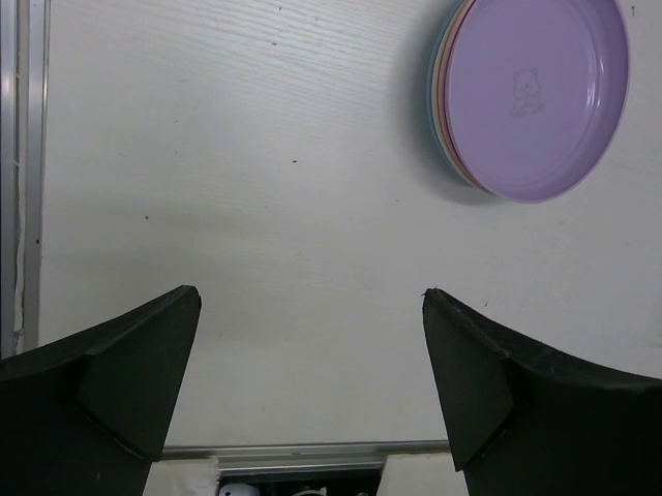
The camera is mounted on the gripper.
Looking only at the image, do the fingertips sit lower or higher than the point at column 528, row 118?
Lower.

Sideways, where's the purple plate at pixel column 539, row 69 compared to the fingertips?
Right: 8.2 inches.

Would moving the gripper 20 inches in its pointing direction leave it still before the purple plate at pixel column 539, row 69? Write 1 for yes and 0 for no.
0

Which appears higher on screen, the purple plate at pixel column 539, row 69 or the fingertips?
The purple plate at pixel column 539, row 69.

